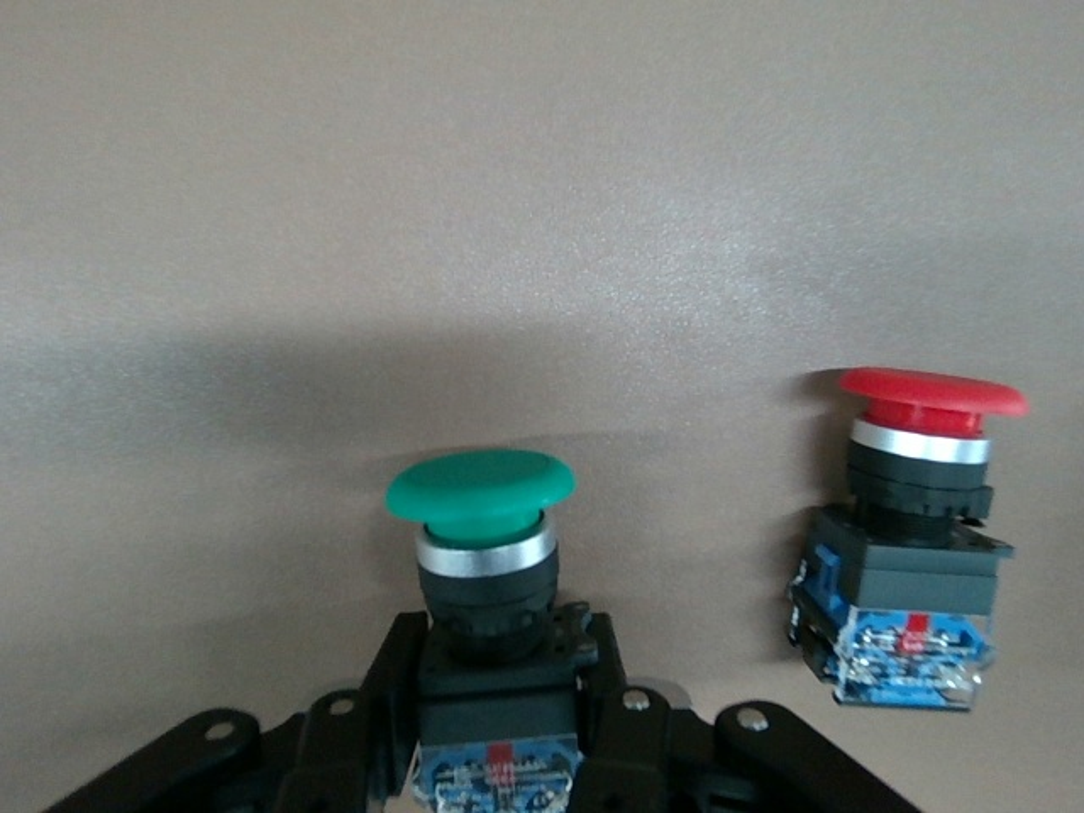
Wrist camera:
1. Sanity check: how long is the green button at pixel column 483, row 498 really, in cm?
It comes to about 3.7 centimetres.
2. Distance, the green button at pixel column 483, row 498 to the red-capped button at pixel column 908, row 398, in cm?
About 9.4 centimetres.
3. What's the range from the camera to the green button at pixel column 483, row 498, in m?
Somewhere near 0.124 metres.
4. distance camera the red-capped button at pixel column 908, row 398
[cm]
About 14.1 centimetres.
